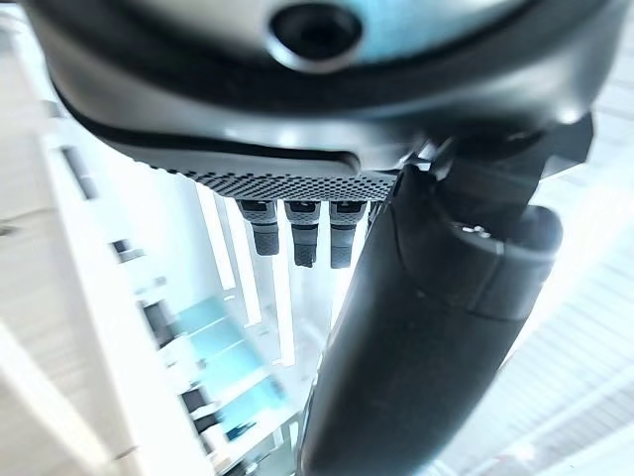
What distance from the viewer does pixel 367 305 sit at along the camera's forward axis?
0.07 m

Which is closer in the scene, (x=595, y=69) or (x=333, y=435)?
(x=595, y=69)

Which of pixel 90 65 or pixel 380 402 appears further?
pixel 380 402

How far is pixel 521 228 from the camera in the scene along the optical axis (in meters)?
0.06

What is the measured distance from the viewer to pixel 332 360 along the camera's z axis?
76 millimetres

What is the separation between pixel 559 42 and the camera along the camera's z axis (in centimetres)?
4.0

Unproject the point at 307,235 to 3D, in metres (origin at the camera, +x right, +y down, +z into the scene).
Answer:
(-0.013, -0.008, 0.164)

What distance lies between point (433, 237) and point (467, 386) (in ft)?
0.12

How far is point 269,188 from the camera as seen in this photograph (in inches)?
3.42

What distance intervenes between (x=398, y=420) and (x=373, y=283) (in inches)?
1.36

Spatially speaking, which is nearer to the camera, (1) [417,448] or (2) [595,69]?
(2) [595,69]

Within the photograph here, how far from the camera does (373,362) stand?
0.07 m

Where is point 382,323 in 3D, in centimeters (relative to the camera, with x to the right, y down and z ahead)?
(1.1, 1.6, 6.4)

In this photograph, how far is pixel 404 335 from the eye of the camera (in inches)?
2.48

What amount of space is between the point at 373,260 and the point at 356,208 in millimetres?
72

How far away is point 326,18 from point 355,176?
0.04m

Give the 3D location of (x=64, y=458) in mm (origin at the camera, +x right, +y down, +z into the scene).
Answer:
(-183, 142, 201)

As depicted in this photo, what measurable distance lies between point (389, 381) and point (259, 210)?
0.307 feet

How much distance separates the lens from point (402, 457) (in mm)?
72

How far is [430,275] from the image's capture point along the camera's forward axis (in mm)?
57

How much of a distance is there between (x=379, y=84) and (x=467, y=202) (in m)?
0.03
